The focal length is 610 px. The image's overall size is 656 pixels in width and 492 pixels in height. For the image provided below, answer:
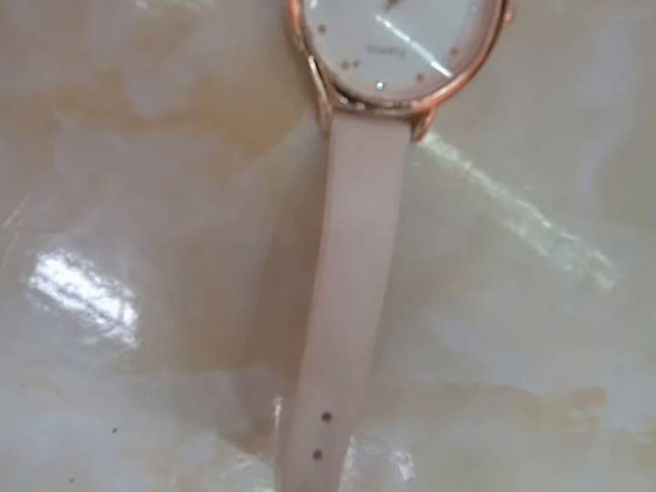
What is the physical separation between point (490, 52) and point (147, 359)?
72 mm

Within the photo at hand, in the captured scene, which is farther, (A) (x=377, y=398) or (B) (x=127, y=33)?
(A) (x=377, y=398)

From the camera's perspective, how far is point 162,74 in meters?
0.091

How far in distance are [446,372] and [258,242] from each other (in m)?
0.041

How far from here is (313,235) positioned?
10.1 cm

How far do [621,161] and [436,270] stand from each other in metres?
0.034

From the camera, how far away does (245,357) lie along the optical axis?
10.6 cm

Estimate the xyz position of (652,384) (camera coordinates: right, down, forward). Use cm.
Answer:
(6.0, 2.4, 11.7)

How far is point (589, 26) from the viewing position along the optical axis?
96mm

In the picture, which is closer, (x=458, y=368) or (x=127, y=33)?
(x=127, y=33)

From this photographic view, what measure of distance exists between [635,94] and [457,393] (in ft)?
0.181

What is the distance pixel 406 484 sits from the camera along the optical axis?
118 mm

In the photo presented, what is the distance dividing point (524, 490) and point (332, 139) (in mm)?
76

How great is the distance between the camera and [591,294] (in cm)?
11.0

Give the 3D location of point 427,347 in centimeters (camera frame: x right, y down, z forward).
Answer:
(1.7, 1.7, 11.0)

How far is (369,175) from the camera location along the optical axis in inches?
3.75

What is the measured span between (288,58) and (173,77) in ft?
0.058

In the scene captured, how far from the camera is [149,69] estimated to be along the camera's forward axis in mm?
90

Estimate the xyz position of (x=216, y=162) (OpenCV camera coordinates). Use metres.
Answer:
(-0.018, -0.012, 0.095)

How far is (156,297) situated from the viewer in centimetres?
10.1
